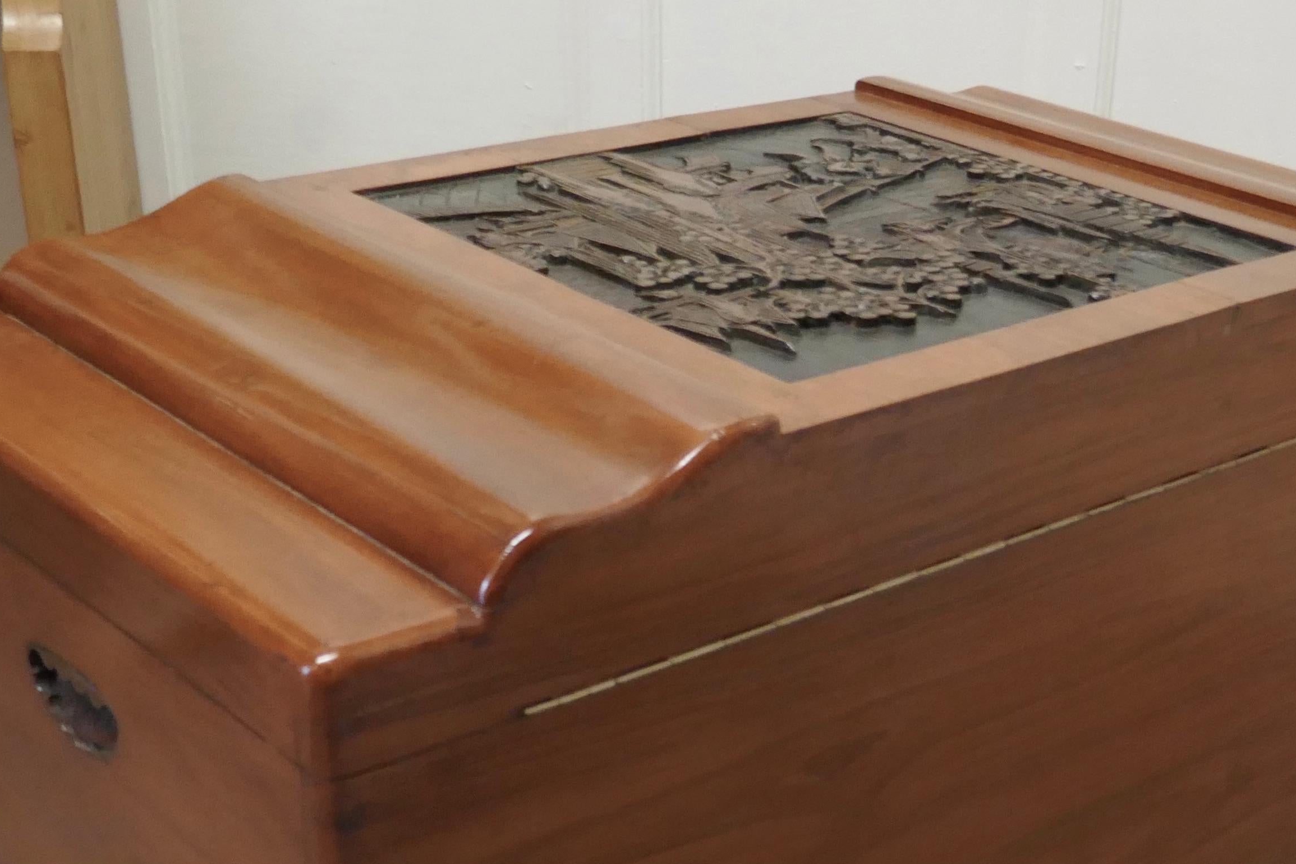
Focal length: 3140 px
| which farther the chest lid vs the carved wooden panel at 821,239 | the carved wooden panel |
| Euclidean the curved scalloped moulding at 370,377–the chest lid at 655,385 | 0.15 m |
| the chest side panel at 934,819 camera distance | 1.67 m |
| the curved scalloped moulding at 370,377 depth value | 1.55 m |
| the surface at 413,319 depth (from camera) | 1.59 m |
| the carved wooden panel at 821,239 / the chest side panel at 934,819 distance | 0.37 m |
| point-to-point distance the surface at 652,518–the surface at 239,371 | 0.26 m |
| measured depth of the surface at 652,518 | 1.45 m |
